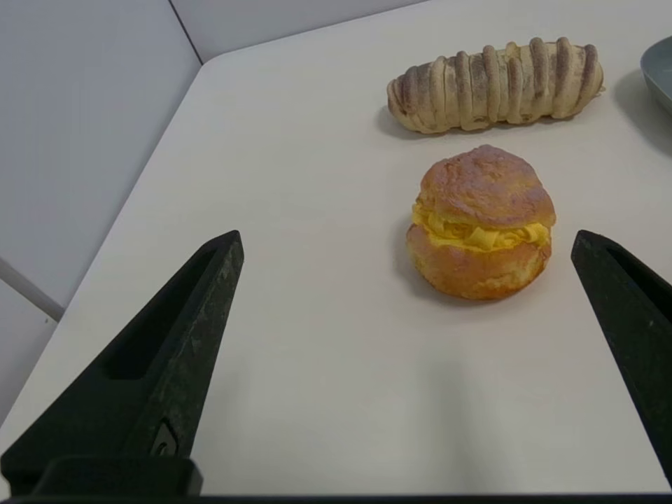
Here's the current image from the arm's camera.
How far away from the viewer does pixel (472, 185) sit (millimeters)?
Pixel (472, 185) sits about 206 mm away.
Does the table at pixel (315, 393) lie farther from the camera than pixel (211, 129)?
No.
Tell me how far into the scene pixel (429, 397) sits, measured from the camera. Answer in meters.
It's about 0.201 m away.
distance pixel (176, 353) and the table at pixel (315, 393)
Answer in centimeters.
14.8 cm
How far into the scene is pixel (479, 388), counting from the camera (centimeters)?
Roughly 19.7 cm from the viewpoint.
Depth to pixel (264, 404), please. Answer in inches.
Depth: 8.9 in.
